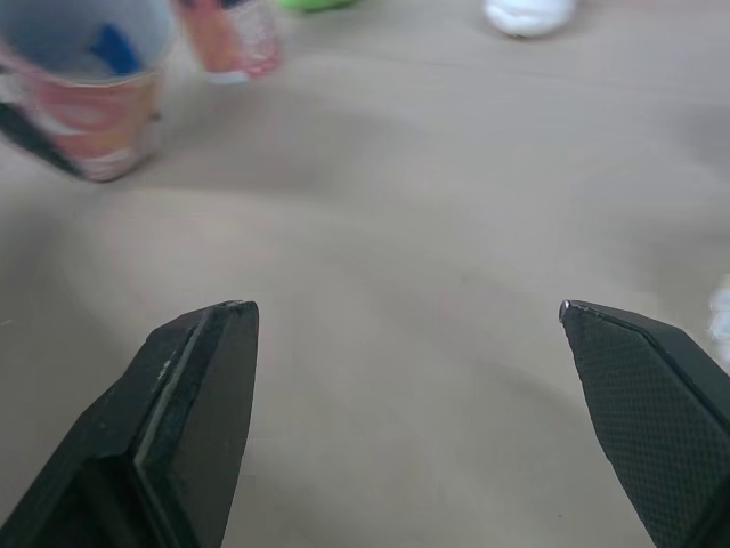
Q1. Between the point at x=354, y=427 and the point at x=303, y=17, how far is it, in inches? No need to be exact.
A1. 15

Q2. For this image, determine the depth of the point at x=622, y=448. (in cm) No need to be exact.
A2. 8

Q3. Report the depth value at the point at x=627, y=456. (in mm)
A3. 77

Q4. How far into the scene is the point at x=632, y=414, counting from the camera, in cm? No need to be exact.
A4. 8

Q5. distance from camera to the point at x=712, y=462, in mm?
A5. 58

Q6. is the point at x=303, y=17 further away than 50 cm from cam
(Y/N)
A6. N

